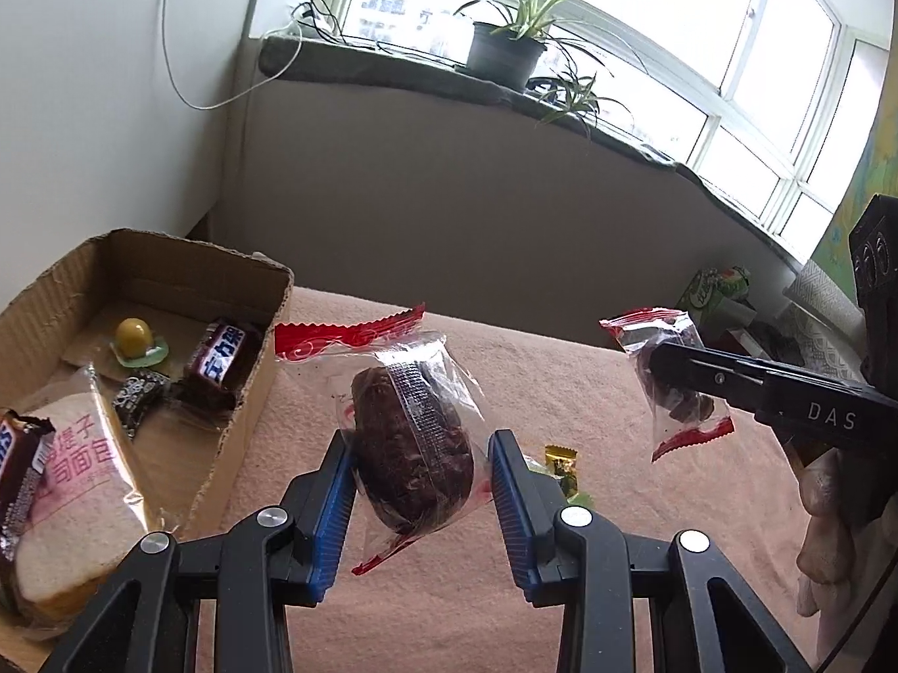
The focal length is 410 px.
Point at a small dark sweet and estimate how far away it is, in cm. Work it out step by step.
Location: (411, 443)
Endpoints: (356, 456), (467, 440)
Apparent size = √((467 - 356)² + (456 - 440)²) = 112 px
Real size ≈ 2.9 cm
Distance from the camera = focal length × real size / apparent size = 410 × 2.9 / 112 = 10.6 cm
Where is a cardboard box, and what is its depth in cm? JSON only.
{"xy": [174, 283], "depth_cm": 25.3}
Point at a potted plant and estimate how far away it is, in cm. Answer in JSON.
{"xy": [503, 54], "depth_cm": 59.7}
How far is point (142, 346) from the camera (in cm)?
21.3
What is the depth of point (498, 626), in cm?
16.9
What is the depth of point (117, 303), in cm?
24.8
